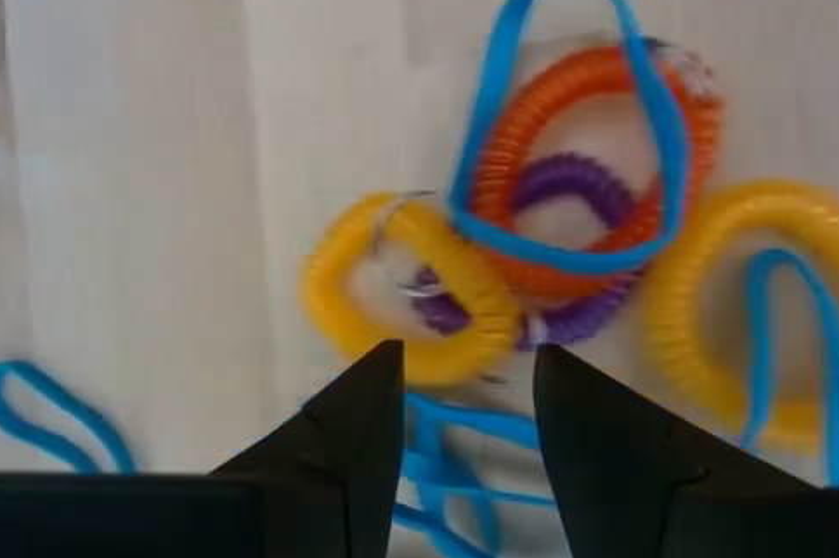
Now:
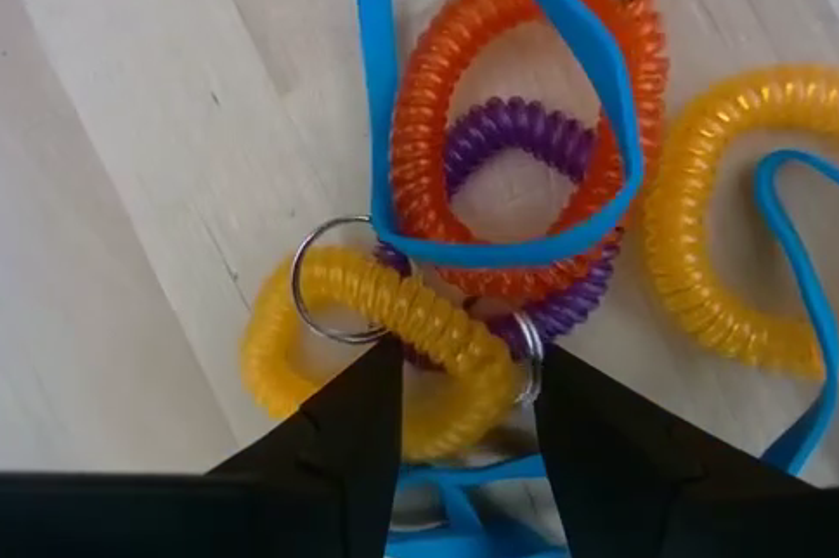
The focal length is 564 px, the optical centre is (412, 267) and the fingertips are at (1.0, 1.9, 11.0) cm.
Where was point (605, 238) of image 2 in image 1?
[624, 273]
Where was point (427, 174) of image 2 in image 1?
[504, 178]
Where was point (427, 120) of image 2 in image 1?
[519, 138]
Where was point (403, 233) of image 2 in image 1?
[471, 212]
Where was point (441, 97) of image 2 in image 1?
[535, 125]
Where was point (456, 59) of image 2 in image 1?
[558, 101]
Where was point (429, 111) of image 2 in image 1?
[522, 132]
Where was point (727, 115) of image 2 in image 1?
[752, 207]
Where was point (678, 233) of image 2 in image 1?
[679, 282]
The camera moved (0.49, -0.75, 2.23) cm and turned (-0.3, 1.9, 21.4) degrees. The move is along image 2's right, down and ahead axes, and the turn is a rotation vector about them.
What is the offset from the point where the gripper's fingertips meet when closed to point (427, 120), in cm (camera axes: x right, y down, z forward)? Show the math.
Match in image 1: (519, 138)
Lens distortion: small
With the camera's turn undone = (519, 138) rotated by (0.3, -1.9, -21.4) degrees = (446, 109)
Parallax in x = 446 - 427 = 19 px
Pixels from centre = 446 - 412 = 34 px
Depth = (focal length * move right - pixels from centre * move ahead) / parallax = (564 * 0.49 - 34 * 2.23) / 19 = (276.36 - 75.82) / 19 = 200.54 / 19 = 10.6 cm
Right of the camera = (x - centre x) * depth / focal length = (427 - 412) * 10.6 / 564 = 0.3 cm
Down from the camera = (y - centre y) * depth / focal length = (120 - 267) * 10.6 / 564 = -2.8 cm
From the fingertips = (right, down, depth) - fingertips = (0.3, -2.8, 10.6) - (1.0, 1.9, 11.0) = (-0.7, -4.7, -0.4) cm
Between the fingers? no
